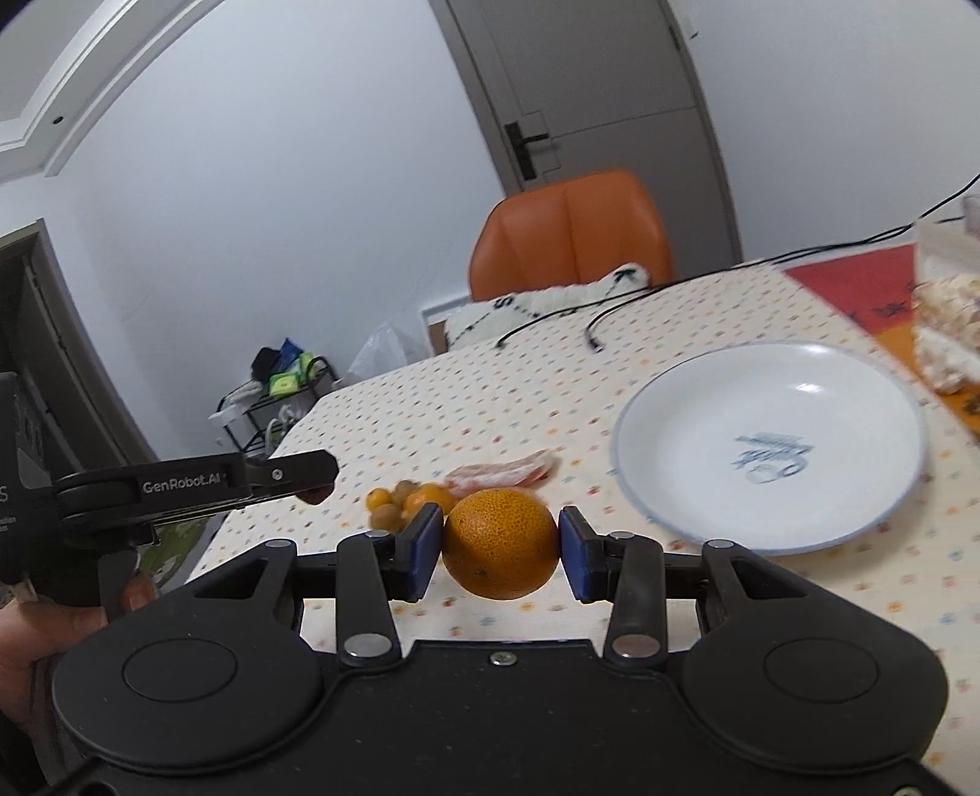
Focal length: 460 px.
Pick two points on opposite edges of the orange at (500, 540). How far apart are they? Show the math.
True span ≈ 3.2 cm
Opposite edges: (500, 488), (500, 599)
Span in pixels = 599 − 488 = 111 px
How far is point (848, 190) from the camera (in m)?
0.787
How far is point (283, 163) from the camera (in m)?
1.569
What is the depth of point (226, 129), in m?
1.474
